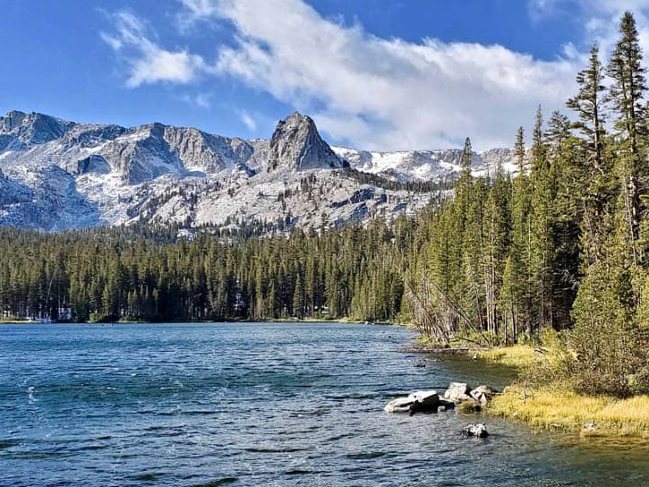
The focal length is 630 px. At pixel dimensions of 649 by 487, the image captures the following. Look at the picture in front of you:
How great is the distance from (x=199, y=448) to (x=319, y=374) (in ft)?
89.7

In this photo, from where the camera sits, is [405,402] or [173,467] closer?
[173,467]

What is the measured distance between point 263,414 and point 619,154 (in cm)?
4077

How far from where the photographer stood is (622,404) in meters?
32.1

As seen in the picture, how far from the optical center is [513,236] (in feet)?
250

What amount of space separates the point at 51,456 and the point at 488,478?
18.8 m

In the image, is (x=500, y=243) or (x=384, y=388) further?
(x=500, y=243)

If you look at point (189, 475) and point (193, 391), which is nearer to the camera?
point (189, 475)

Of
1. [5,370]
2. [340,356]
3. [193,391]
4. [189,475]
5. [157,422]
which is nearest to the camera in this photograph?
[189,475]

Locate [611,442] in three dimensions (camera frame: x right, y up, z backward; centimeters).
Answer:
(1288, -893, -2827)

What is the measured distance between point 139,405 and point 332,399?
12617 millimetres

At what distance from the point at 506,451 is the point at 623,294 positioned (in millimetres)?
15988

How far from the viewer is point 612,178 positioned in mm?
55188

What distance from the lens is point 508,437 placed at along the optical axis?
98.3ft

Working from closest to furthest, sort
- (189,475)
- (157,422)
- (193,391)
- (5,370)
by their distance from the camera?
(189,475)
(157,422)
(193,391)
(5,370)

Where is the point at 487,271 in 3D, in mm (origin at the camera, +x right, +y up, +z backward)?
(20478, -3549, -79069)

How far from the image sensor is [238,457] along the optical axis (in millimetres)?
27300

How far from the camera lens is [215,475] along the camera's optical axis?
24.7 meters

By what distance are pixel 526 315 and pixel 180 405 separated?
45.1 metres

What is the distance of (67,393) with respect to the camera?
45.6 meters

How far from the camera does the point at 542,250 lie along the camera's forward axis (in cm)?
6566

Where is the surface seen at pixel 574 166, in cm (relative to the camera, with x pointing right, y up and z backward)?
(2502, 776, -6312)

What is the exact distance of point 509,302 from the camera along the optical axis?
69.2 metres
